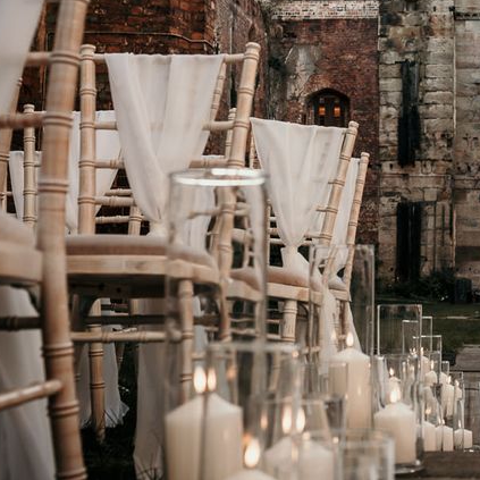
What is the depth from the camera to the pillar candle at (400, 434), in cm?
256.8
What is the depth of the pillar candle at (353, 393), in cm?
241.8
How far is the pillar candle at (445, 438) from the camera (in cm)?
316.6
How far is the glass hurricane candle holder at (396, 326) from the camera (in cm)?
306.6
